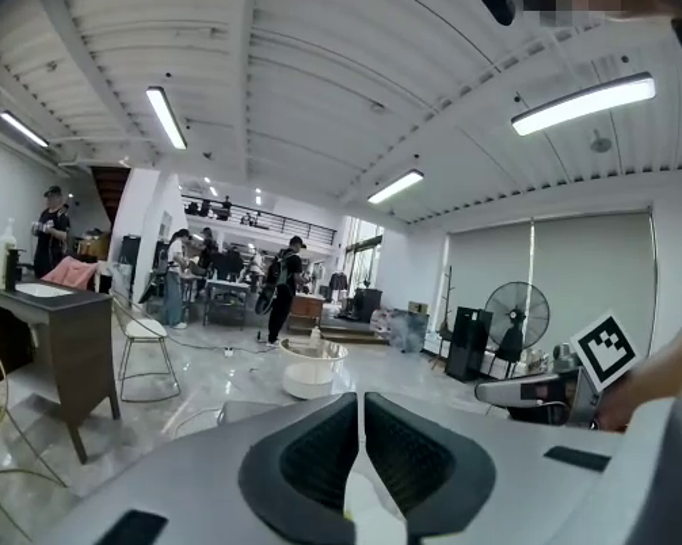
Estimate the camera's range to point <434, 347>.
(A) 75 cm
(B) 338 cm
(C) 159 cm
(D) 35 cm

(B) 338 cm

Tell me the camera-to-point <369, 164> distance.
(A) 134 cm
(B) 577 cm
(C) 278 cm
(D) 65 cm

(C) 278 cm

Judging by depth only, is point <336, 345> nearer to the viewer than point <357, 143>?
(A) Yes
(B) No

(A) Yes

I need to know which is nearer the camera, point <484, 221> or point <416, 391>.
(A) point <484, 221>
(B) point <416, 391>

(B) point <416, 391>

